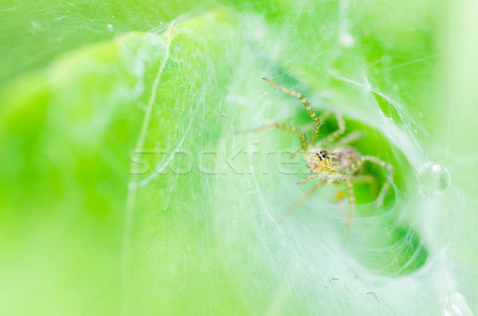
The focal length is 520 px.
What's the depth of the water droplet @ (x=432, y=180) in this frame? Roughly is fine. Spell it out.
Six centimetres.

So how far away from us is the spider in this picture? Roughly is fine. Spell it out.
Eight centimetres.

